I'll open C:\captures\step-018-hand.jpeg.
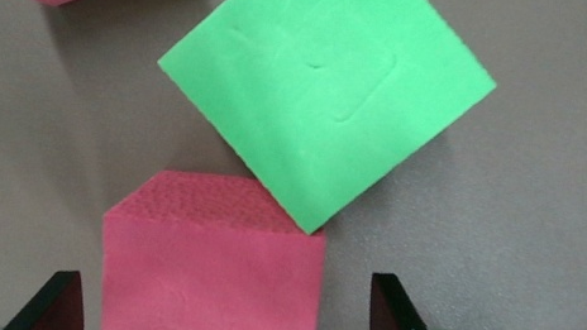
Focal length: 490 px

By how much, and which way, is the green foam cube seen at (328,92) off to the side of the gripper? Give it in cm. 2.8 cm to the right
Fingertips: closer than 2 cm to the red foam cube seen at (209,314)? nope
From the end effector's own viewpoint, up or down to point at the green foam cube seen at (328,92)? up
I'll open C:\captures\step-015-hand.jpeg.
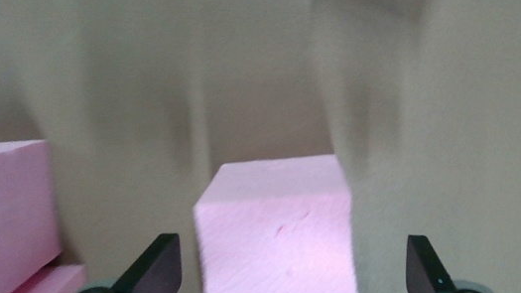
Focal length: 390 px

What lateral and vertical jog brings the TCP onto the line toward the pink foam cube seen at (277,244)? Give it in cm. 0.4 cm to the left; 1.9 cm up
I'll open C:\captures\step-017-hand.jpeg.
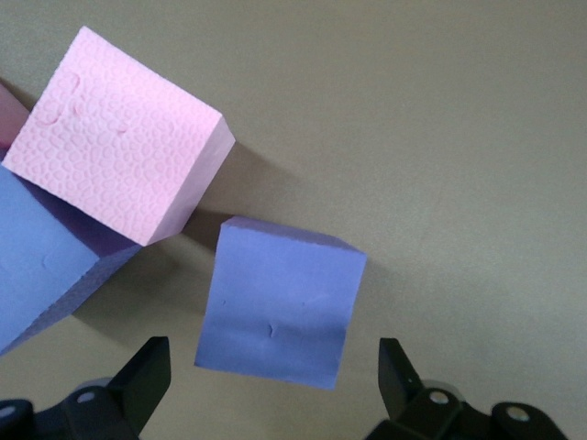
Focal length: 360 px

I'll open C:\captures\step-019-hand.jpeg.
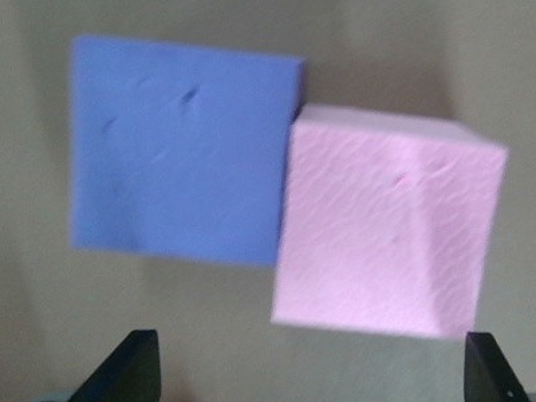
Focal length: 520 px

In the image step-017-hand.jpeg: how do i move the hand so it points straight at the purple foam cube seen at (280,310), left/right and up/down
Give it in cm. 0.4 cm to the right; 3.2 cm up
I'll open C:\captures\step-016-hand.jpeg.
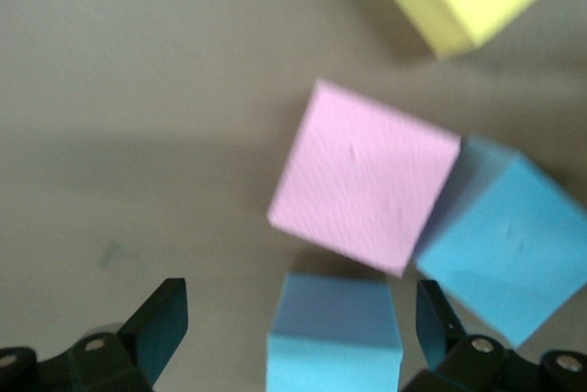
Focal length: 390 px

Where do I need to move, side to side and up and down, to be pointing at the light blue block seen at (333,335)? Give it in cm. 1.4 cm to the right; 2.2 cm down
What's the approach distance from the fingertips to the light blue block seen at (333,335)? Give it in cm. 1.2 cm
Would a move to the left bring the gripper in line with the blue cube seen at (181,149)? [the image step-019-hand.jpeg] yep
